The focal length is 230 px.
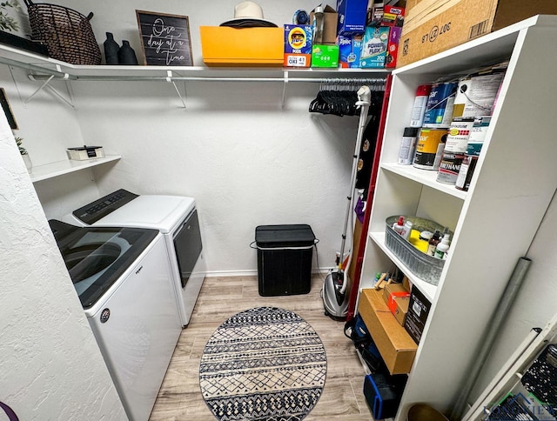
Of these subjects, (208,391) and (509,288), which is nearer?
(509,288)

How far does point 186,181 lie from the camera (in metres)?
1.99

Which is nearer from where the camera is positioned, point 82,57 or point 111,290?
point 111,290

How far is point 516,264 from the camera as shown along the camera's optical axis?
82 cm

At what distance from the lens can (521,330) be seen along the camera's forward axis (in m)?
0.86

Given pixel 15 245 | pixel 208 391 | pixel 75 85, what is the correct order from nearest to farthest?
pixel 15 245 → pixel 208 391 → pixel 75 85

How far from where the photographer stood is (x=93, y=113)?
1769 millimetres

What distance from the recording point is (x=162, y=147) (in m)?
1.88

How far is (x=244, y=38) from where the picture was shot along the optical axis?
1.33 meters

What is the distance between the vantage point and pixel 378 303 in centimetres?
125

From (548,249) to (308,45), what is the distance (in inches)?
58.2

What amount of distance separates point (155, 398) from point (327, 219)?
177 cm

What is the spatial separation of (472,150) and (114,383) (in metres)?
1.61

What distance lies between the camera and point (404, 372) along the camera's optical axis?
101 centimetres

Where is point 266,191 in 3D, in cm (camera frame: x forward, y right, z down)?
(206, -11, -17)

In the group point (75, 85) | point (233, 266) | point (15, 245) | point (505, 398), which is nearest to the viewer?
point (15, 245)

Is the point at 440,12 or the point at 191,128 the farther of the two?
the point at 191,128

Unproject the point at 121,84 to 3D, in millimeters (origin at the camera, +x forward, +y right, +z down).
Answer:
(1705, -1162, -930)

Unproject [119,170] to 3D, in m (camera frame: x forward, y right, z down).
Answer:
(1.93, -1.33, -0.33)

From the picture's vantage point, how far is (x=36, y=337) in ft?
1.88

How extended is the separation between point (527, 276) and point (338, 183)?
1.37 m

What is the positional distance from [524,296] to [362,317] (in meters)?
0.71

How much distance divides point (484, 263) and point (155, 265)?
4.95 feet
